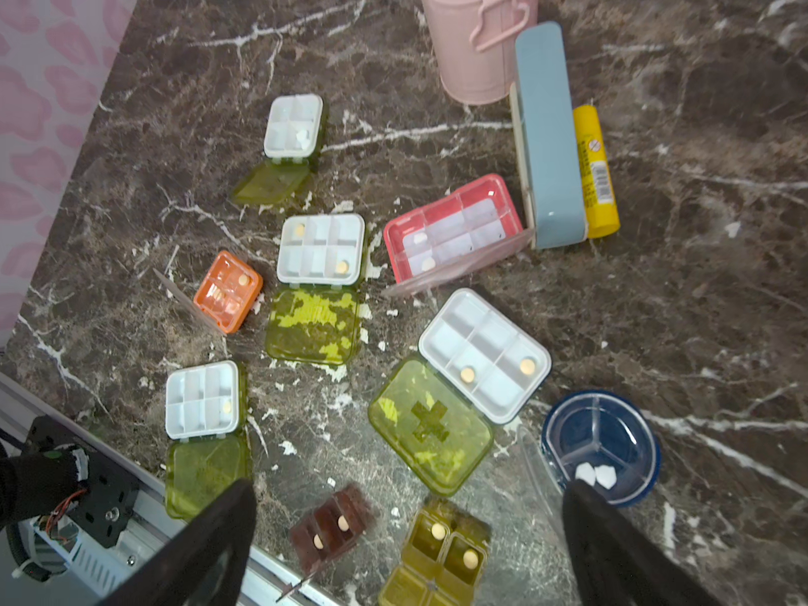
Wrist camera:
Pick the item nearer the photo's left edge: the orange pillbox or the cross?
=> The orange pillbox
If the image were flipped so that up becomes down, which side of the orange pillbox would the cross be on, left or right?
=> Right
Cropping in from just one edge, from which edge, top or bottom, would the cross survive longer than the orange pillbox?
=> Top
